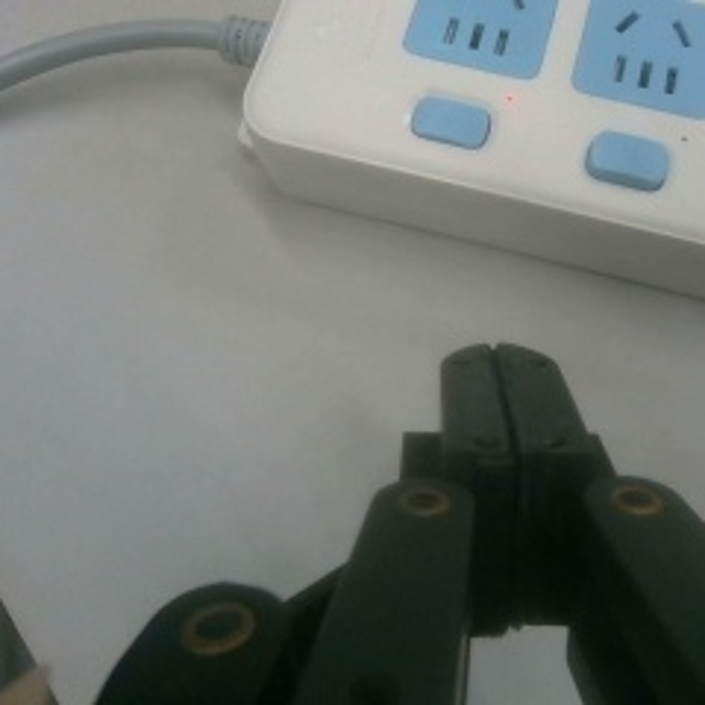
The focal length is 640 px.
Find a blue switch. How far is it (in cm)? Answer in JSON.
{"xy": [627, 160], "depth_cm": 14.5}
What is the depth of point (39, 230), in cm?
17.2
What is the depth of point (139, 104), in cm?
18.3
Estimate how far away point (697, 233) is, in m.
0.144
